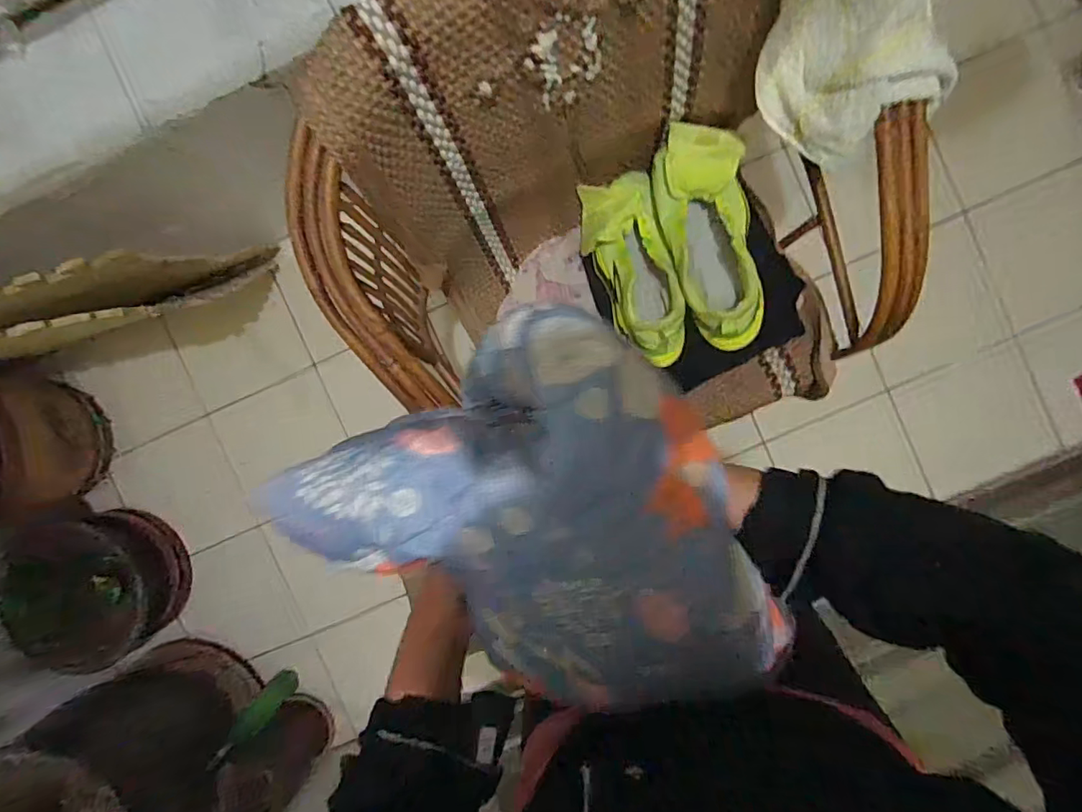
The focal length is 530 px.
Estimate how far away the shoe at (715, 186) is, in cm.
71.9
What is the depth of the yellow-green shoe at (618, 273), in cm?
75.5
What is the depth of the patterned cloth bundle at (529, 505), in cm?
26.5
